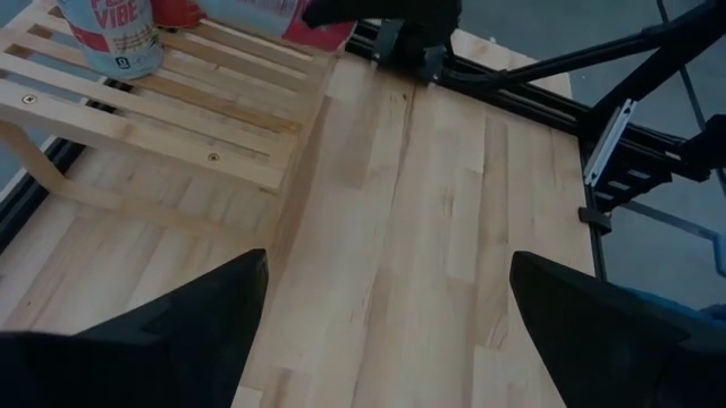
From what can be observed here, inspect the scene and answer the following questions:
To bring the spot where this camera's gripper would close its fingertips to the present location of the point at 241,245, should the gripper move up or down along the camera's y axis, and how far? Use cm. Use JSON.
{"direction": "down", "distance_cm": 2.6}

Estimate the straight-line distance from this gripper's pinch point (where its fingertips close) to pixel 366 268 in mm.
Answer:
359

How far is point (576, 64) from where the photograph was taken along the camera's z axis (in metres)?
0.575

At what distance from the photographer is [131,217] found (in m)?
0.413

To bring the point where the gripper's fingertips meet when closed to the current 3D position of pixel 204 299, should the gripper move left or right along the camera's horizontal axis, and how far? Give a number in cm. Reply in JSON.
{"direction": "left", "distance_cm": 4.2}

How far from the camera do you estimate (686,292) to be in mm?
1747

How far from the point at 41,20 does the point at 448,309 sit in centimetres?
50.3

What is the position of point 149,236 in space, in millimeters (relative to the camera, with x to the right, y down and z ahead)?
(-242, 32, 409)

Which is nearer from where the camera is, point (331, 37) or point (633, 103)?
point (331, 37)

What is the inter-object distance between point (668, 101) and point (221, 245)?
324.1 centimetres

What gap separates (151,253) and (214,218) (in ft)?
0.252

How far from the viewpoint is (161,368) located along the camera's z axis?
0.189 feet

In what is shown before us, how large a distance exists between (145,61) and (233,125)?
8.35 inches

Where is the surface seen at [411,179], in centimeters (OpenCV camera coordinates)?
(6.8, -4.1, 54.8)

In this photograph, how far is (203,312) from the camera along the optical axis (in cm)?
6.9

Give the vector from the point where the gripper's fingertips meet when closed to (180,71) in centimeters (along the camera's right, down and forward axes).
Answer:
(-17.2, -13.8, 21.1)

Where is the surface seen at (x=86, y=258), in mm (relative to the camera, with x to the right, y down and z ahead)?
(-292, 54, 381)

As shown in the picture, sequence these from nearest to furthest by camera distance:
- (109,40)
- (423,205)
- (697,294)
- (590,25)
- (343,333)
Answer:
(109,40) < (343,333) < (423,205) < (697,294) < (590,25)

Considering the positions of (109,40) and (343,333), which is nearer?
(109,40)

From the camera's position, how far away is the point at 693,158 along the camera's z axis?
0.708 meters

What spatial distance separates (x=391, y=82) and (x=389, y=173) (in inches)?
7.57

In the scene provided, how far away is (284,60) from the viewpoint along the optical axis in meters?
0.360

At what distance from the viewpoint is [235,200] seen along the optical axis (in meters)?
0.458

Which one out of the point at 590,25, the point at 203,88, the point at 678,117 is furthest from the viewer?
the point at 590,25

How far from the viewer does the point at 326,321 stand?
41.9 centimetres

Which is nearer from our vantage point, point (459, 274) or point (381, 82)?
point (459, 274)

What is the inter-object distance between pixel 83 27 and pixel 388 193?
37.0 centimetres
